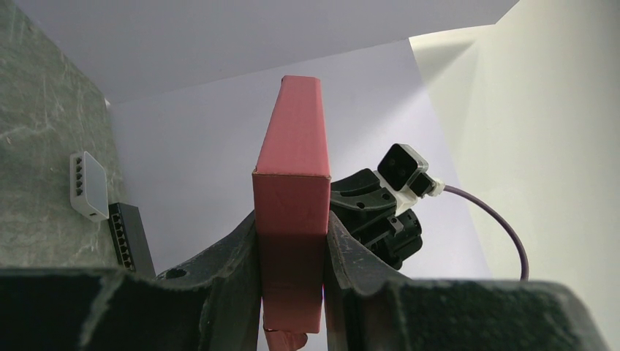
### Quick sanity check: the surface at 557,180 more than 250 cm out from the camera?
no

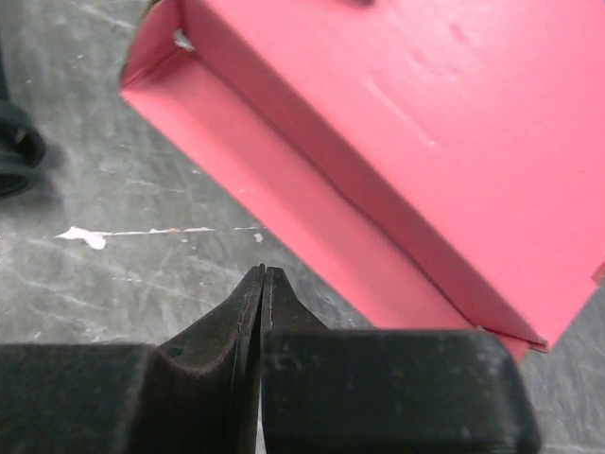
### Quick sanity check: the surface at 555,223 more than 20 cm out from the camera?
no

